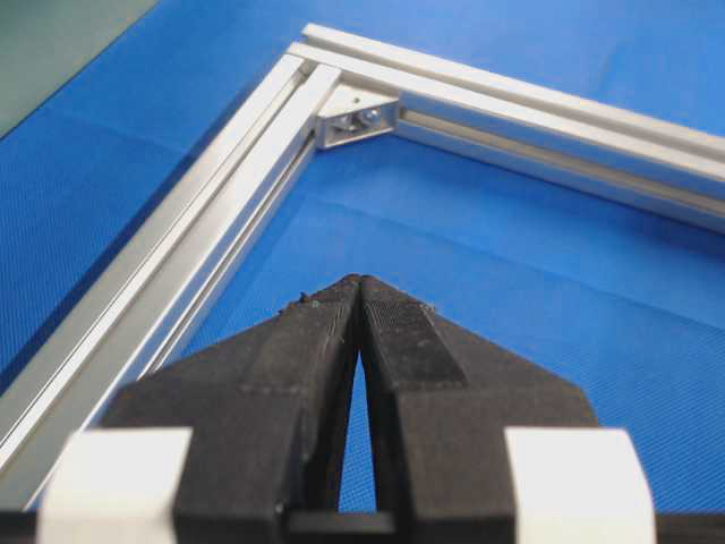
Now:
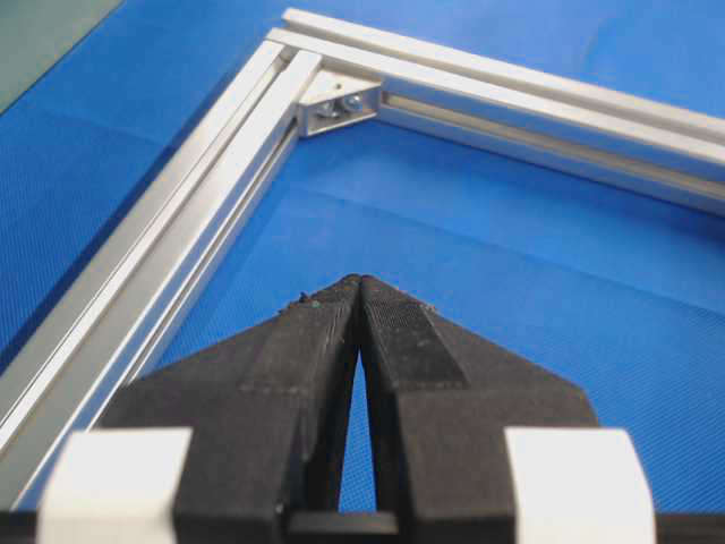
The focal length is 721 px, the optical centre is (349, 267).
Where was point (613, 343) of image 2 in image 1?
[623, 359]
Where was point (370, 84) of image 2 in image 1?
[388, 99]
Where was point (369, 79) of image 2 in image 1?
[387, 94]
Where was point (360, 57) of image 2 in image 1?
[379, 72]
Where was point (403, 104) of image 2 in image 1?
[421, 120]
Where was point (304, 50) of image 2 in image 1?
[323, 64]
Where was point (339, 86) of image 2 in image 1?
[357, 100]
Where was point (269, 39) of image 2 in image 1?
[289, 52]
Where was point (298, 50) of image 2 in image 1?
[317, 64]
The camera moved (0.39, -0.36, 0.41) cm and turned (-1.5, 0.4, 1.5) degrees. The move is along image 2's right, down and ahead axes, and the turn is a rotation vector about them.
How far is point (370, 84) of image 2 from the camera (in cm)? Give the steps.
Same point in image 1: (388, 99)
Lens distortion: small
Corrected for the turn = (388, 99) rotated by (1.5, -0.4, -1.5) degrees = (379, 78)
Shift in x = 379 − 370 = 9 px, too small to triangulate
Depth ≈ 31.7 cm
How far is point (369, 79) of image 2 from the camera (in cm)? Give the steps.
Same point in image 1: (387, 94)
Lens distortion: small
Corrected for the turn = (387, 94) rotated by (1.5, -0.4, -1.5) degrees = (377, 73)
Shift in x = 377 − 369 = 8 px, too small to triangulate
Depth ≈ 31.8 cm
